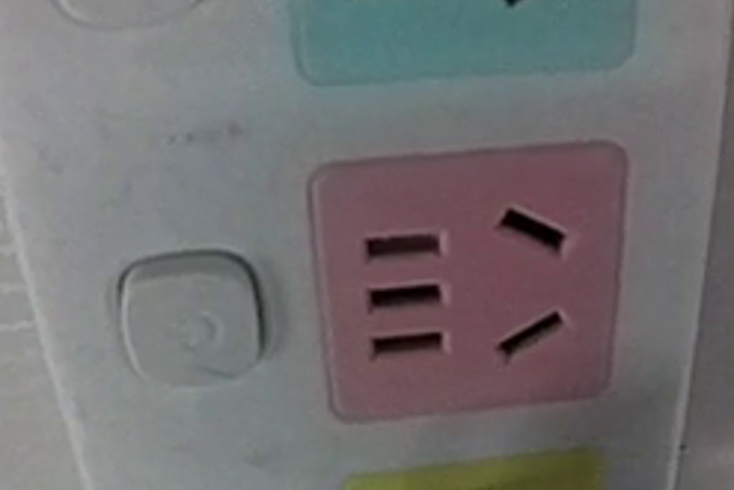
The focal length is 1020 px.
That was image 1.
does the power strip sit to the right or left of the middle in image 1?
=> Right.
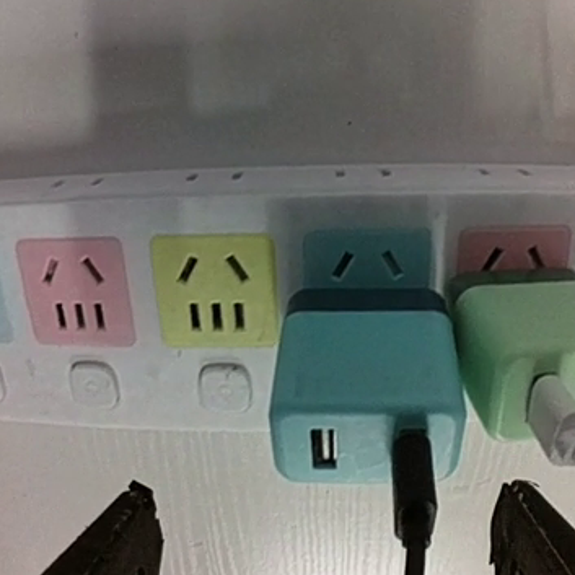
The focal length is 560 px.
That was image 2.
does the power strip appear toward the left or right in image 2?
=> Left.
